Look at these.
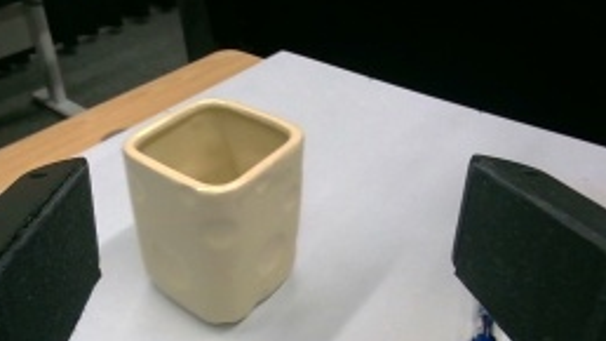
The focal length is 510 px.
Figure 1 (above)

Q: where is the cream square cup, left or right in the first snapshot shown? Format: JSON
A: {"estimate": "left"}
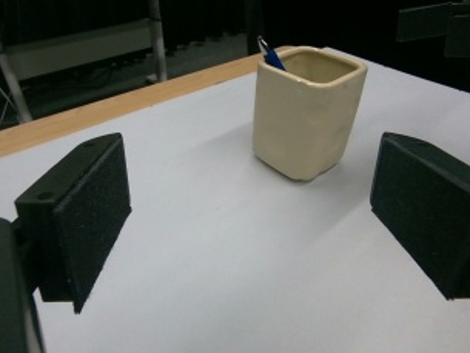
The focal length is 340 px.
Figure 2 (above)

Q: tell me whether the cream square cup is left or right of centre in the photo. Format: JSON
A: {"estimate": "right"}
